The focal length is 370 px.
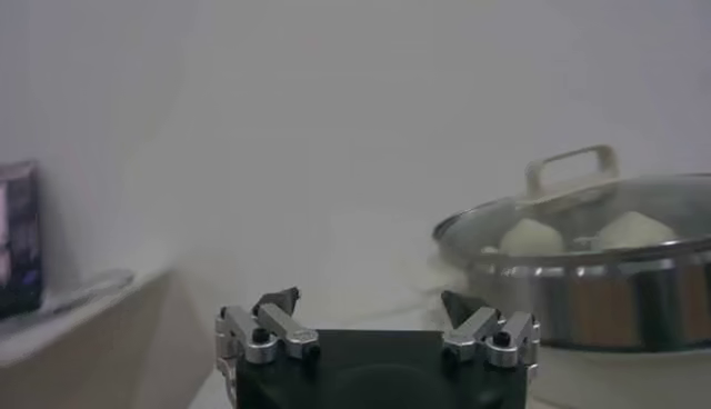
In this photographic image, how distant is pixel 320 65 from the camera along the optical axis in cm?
56.3

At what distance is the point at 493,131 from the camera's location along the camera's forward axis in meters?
0.574

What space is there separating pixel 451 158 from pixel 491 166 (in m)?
0.065

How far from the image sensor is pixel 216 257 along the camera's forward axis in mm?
578

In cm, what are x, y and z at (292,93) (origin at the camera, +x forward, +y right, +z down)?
(56.7, -9.7, -18.0)

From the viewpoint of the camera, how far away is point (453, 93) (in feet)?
1.864

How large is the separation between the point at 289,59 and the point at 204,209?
0.267m

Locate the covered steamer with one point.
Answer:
(622, 300)

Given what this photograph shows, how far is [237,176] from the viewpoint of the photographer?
22.65 inches

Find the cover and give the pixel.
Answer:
(572, 167)

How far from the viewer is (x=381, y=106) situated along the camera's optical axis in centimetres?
56.9

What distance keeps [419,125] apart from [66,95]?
550mm

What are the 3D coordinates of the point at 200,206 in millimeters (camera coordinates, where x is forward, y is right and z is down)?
(575, -244, -7)

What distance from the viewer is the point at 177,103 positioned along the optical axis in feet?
1.857

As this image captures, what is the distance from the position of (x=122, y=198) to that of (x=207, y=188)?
13.2cm

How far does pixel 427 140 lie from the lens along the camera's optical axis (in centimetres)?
57.5
